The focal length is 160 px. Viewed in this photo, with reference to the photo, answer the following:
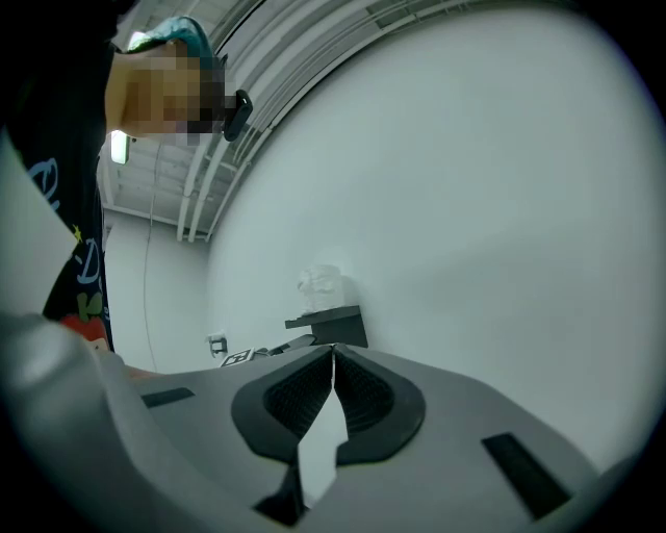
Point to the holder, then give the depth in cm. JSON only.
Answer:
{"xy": [336, 325], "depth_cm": 37.9}

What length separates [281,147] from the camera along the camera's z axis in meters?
0.897

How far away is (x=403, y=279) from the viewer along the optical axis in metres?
0.304

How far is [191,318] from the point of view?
1.526 meters

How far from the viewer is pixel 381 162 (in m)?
0.381

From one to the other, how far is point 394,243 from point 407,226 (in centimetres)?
4.5

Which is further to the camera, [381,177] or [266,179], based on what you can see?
[266,179]

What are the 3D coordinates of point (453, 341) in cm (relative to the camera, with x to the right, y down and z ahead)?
(21.2, 13.6, 22.4)

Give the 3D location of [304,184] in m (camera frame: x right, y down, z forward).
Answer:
(-0.121, -0.333, 0.600)

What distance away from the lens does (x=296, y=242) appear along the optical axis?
0.558 m

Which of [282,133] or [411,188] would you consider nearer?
[411,188]

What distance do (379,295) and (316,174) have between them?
0.505 meters

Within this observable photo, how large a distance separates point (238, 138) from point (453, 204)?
1.852 meters

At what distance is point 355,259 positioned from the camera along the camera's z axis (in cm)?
38.5

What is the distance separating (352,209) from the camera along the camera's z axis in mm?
418

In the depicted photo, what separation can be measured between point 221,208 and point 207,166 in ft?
1.779

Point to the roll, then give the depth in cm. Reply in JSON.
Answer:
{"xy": [321, 280], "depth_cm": 33.0}

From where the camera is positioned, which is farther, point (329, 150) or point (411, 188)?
point (329, 150)

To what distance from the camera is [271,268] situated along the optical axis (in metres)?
0.648
